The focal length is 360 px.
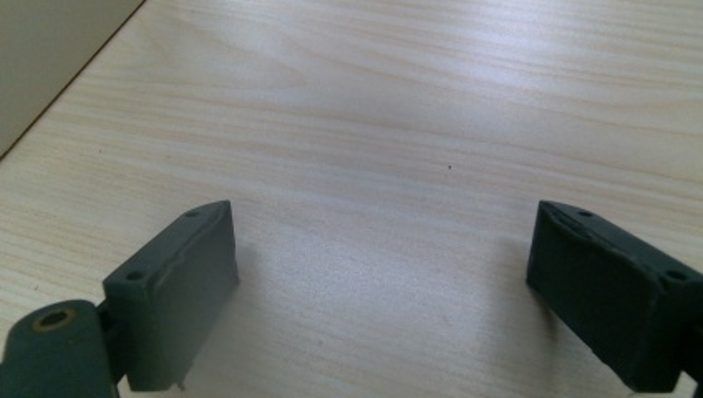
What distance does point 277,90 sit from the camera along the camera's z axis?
17.5cm

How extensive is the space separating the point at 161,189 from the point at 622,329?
0.517 ft

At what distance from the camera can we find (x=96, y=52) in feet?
0.63

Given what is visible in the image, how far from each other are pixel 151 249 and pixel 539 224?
94mm

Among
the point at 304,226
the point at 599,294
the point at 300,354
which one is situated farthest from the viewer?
the point at 304,226

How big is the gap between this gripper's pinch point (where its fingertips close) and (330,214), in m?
0.03

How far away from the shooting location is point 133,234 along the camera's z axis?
0.14m

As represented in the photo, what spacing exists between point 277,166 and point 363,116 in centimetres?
4.6

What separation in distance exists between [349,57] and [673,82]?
0.16 meters

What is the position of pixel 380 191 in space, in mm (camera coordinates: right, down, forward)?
(12, -3, 147)

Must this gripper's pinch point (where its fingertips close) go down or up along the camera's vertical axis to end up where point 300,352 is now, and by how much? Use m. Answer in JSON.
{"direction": "down", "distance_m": 0.044}

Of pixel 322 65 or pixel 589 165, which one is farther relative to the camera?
pixel 322 65

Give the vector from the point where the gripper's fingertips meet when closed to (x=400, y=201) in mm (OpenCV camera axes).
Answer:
(11, -5, 32)

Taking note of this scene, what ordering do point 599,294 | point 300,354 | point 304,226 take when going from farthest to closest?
point 304,226, point 300,354, point 599,294

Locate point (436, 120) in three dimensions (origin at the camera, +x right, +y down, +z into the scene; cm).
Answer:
(3.9, -3.6, 16.4)

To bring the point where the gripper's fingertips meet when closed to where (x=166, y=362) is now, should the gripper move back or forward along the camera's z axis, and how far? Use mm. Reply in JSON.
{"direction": "back", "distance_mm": 43}

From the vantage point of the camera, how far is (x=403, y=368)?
115 mm

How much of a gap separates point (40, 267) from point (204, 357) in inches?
2.97

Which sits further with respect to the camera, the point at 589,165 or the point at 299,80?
the point at 299,80

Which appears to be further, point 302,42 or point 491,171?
point 302,42

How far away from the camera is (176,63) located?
18.6cm

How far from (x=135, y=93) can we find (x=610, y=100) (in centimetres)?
22.8

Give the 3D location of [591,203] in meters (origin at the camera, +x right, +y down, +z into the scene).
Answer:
(0.095, 0.002, 0.142)

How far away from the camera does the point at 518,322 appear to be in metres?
0.12

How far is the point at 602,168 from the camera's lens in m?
0.15

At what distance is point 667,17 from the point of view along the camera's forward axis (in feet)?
0.63

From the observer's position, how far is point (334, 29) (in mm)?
195
